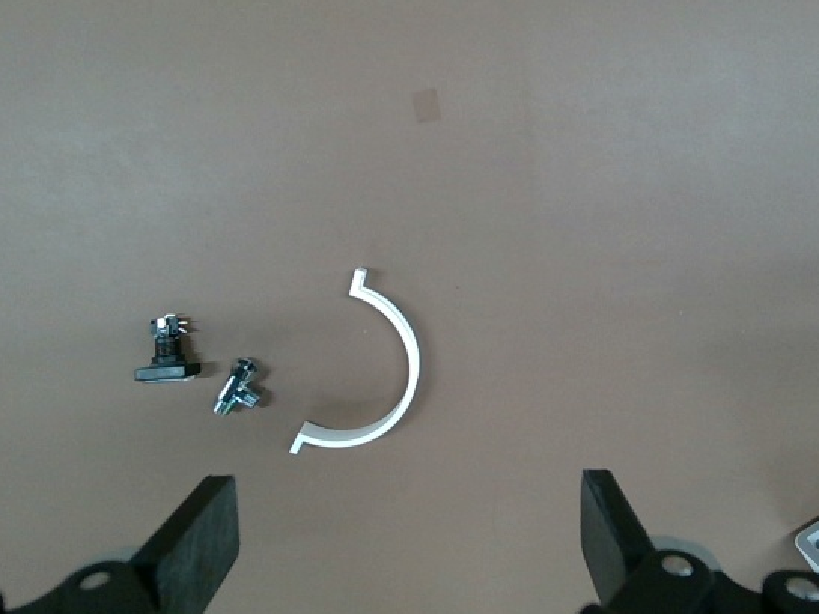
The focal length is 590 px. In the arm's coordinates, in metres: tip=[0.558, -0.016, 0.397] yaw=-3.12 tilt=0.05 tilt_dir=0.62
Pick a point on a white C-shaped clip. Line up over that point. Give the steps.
White C-shaped clip: at (315, 435)
Going straight down, the gripper lands at: (454, 282)
Gap right in the image ≈ -0.139 m
Gap up in the image ≈ -0.147 m
Image right, in the arm's axes = (cos(yaw), sin(yaw)) = (cos(-3.12), sin(-3.12)) = (-1.000, -0.022)
Image up, in the arm's axes = (-sin(yaw), cos(yaw)) = (0.022, -1.000)
Move = gap right * image right + gap up * image up = -0.139 * (-1.000, -0.022) + (-0.147) * (0.022, -1.000) = (0.136, 0.150) m
Target = tip + move = (0.558, -0.016) + (0.136, 0.150) = (0.694, 0.134) m
Distance to move = sqrt(0.136^2 + 0.150^2) = 0.202 m
Already lined up (within 0.02 m)? 0.202 >= 0.02, so no
